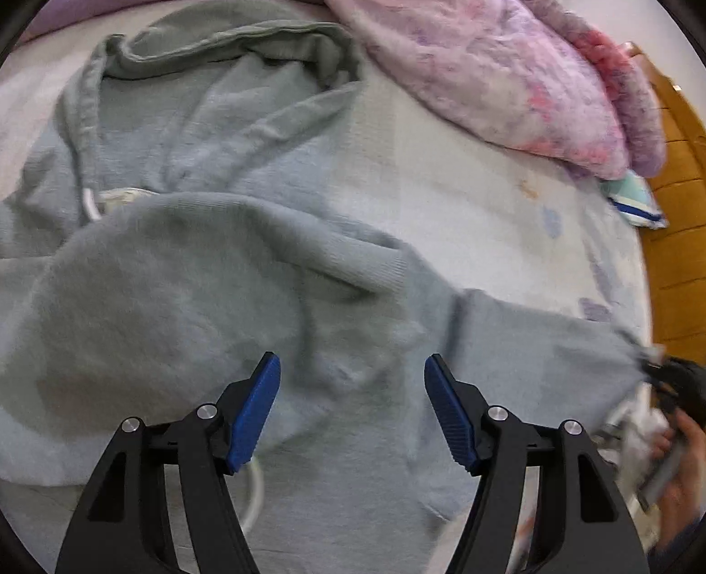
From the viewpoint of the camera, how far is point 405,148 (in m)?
0.228

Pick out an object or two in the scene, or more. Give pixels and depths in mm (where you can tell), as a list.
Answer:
- wooden board [683,208]
- grey hooded sweatshirt [171,294]: 132 mm
- white drawstring [90,201]

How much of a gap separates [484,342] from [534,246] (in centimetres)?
15.3

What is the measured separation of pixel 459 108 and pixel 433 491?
1.241ft

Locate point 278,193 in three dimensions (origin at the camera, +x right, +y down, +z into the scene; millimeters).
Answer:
(-50, -62, 173)

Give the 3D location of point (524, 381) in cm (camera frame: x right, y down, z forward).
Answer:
(17.5, 9.6, 23.4)

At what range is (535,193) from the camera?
0.309m

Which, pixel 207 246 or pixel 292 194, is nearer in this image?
pixel 207 246

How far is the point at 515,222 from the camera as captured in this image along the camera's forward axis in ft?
0.894

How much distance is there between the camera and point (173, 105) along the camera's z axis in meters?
0.150

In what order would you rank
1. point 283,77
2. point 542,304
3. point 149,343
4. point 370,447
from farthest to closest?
point 542,304 → point 283,77 → point 370,447 → point 149,343

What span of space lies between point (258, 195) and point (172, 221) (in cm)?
5.9

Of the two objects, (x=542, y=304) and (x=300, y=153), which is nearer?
(x=300, y=153)

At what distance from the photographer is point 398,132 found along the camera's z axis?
229 millimetres

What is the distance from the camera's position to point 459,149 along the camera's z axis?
25.9cm

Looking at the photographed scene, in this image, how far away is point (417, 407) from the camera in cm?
18.3

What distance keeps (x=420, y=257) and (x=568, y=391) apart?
0.292m

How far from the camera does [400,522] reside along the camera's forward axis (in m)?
0.159
